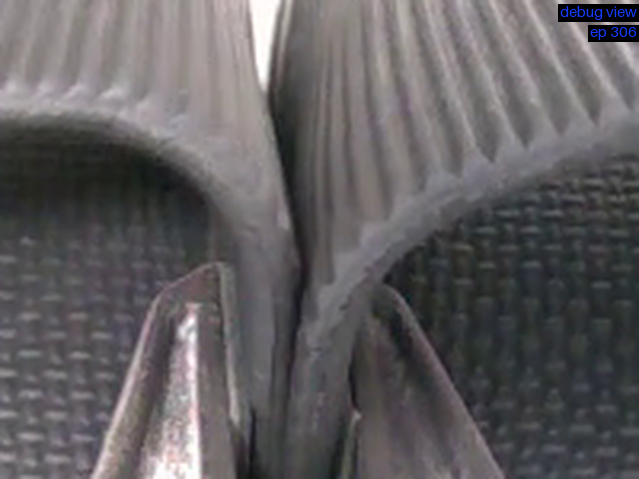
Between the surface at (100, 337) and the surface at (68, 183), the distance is 2.3 centimeters.
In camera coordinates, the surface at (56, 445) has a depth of 11.7 centimeters.
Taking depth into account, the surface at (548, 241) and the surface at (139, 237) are 5.1 centimeters apart.
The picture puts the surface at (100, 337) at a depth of 12.5 centimeters.
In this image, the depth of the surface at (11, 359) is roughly 12.3 centimeters.
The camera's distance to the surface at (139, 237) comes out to 13.1 centimeters.
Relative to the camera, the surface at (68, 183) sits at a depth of 13.6 centimeters.
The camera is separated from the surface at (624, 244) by 13.6 centimeters.
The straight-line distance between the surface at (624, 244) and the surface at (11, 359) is 7.7 centimeters.
